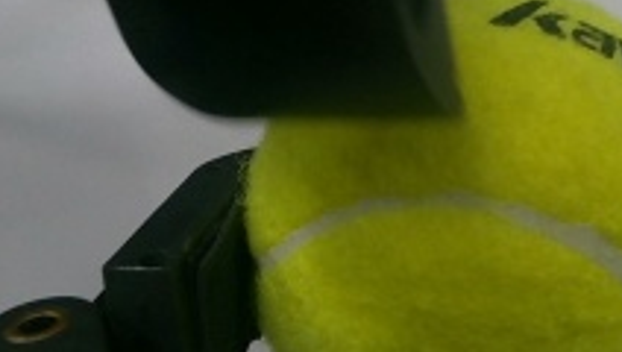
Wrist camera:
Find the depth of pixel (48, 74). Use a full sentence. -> Pixel (48, 74) is at a depth of 26.8 centimeters.
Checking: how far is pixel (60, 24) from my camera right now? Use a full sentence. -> Pixel (60, 24) appears at a camera distance of 29.8 centimeters.
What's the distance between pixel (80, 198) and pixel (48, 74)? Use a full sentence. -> Between pixel (80, 198) and pixel (48, 74), the distance is 7.9 centimeters.
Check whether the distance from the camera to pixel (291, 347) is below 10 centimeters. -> Yes.
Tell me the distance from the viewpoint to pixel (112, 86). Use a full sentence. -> Looking through the camera, pixel (112, 86) is about 25.7 centimeters away.
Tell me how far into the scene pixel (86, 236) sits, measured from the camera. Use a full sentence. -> Looking through the camera, pixel (86, 236) is about 19.9 centimeters away.
